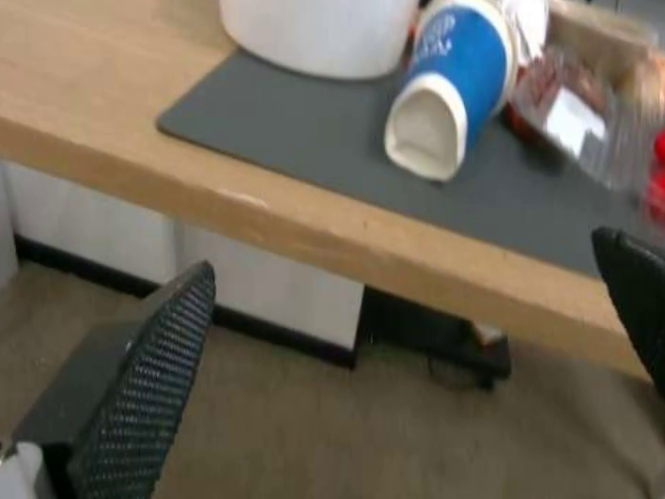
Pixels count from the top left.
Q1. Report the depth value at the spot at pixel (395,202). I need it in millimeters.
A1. roughly 277mm

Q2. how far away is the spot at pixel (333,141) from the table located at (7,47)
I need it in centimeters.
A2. roughly 23.3cm

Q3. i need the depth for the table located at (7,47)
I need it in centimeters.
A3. roughly 32.7cm

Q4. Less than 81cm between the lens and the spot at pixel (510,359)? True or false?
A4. false

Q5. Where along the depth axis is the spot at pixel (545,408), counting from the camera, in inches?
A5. roughly 46.7in

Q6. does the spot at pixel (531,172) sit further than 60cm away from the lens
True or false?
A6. false

